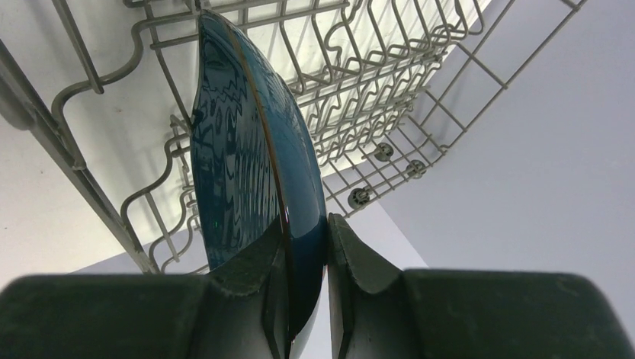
**Question:** In this picture, how far from the camera is the dark blue leaf-shaped dish seen at (247, 149) (centimeters)? No need to be exact.
**Answer:** The depth of the dark blue leaf-shaped dish seen at (247, 149) is 17 centimetres.

**Question:** Determine the distance from the dark blue leaf-shaped dish seen at (247, 149) to the dish rack seen at (361, 97). (Unit: centimeters) No need to be exact.
**Answer:** The actual distance between the dark blue leaf-shaped dish seen at (247, 149) and the dish rack seen at (361, 97) is close to 25 centimetres.

**Question:** How much greater is the camera distance to the surface at (478, 101) than to the surface at (221, 274) (centimeters)? No need to be exact.
**Answer:** The depth offset of the surface at (478, 101) relative to the surface at (221, 274) is 38 centimetres.

